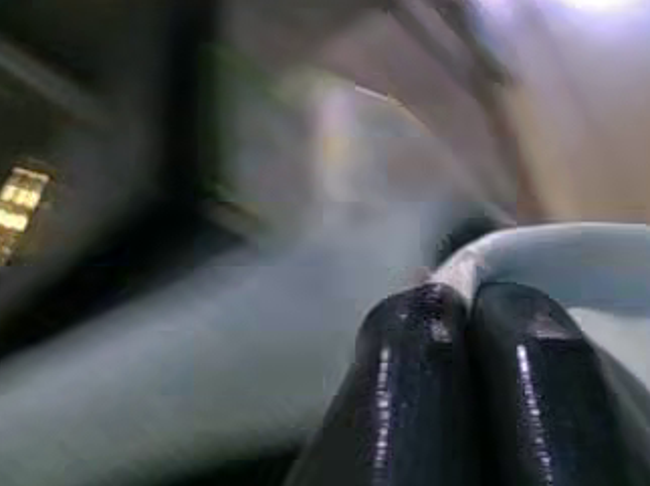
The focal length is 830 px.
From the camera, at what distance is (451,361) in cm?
7.5

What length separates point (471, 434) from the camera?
0.07 metres

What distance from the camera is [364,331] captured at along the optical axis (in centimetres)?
8.0

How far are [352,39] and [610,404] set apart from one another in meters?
0.88

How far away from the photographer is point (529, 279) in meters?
0.11

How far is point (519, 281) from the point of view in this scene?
10.8 centimetres

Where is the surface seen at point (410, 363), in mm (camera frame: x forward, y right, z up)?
(73, 8, -11)

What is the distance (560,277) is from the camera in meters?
0.11

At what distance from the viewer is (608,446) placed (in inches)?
2.45

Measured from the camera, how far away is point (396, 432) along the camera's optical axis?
0.07 metres

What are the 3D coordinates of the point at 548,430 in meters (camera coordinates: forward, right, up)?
(0.064, 0.018, -0.015)

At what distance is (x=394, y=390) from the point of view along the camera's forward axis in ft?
0.23

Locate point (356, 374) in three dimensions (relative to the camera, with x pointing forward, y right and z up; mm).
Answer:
(76, 3, -12)
